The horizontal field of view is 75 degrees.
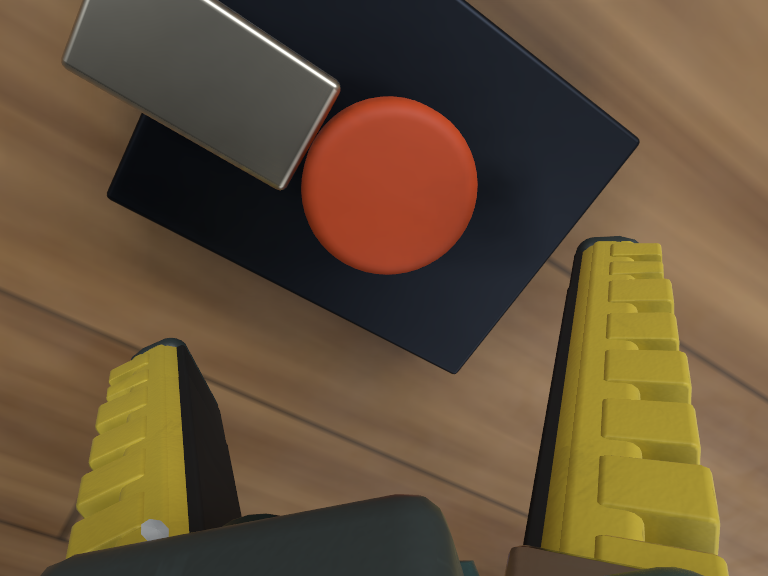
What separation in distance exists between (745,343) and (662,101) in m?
0.126

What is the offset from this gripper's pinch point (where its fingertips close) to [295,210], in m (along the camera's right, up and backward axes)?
(-0.027, 0.036, -0.012)

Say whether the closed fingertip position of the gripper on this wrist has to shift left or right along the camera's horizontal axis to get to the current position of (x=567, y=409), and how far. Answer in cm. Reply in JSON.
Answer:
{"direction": "right", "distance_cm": 3.0}

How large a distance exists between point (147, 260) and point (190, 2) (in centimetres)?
11.1

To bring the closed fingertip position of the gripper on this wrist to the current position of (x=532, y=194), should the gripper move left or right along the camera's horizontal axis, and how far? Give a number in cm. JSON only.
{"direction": "right", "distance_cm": 4.7}

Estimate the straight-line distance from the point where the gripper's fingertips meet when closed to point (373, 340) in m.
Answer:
0.076

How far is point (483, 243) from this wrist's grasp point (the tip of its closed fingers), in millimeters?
48

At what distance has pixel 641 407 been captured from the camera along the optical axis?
76 millimetres

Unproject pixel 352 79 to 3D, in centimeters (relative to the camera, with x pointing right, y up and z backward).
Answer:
(-0.9, 5.8, -14.0)

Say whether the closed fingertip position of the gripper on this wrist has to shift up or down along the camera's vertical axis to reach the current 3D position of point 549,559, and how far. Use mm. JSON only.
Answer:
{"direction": "down", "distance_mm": 19}

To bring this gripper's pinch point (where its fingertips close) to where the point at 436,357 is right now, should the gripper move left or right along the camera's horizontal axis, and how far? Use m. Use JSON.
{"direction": "right", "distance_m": 0.019}

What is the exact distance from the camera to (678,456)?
0.070m

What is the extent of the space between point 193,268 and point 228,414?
2.80 inches

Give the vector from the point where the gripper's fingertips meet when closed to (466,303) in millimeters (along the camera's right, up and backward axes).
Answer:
(29, 7, -31)

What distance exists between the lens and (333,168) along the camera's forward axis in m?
0.118

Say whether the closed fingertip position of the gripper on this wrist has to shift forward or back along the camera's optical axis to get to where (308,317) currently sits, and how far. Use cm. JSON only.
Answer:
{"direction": "forward", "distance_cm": 6.7}

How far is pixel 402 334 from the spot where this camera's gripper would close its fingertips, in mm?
35

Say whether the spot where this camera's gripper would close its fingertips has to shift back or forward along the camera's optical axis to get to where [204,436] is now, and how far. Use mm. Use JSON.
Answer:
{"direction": "back", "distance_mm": 30}

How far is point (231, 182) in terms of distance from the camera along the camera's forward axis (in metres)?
0.149

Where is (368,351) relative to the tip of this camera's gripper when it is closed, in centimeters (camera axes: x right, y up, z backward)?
(-0.6, -1.5, -7.7)
